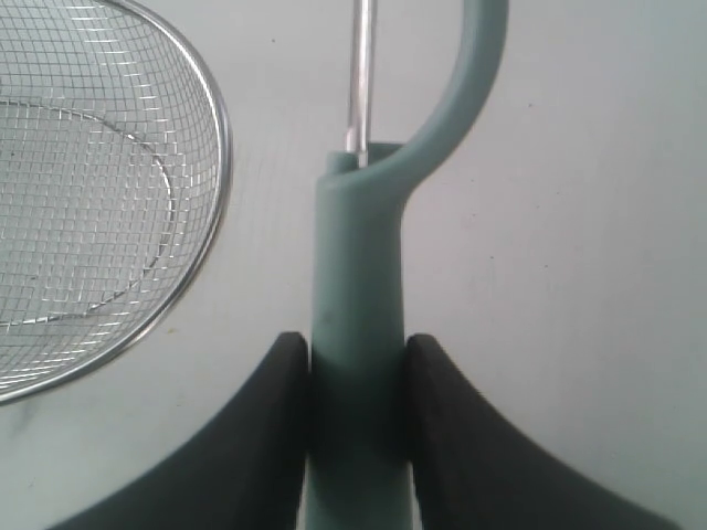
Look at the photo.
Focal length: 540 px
Query: Camera distance of the point at (x=621, y=474) in cm? Tell me briefly.
Result: Maybe 24.8 cm.
Query: Camera distance of the peeler located at (x=359, y=266) in cm? Tell me briefly.
Result: Maybe 10.3 cm.
Query: Camera distance of the point at (x=84, y=318) in cm? Tell me briefly.
Result: Maybe 28.3 cm.
Query: Camera distance of the point at (x=256, y=200) in cm? Tell me briefly.
Result: Maybe 29.9 cm.
Query: Camera distance of the point at (x=485, y=193) in cm? Tell me briefly.
Result: Maybe 29.1 cm.
Query: Camera distance of the point at (x=224, y=120) in cm? Tell me briefly.
Result: Maybe 24.6 cm.
Query: What's the depth to the point at (x=75, y=253) in cm? Tell me briefly.
Result: Depth: 29.4 cm.
Query: At what distance from the camera does the point at (x=33, y=163) appear in cm? Answer in a sentence.
Result: I'd say 31.1 cm.
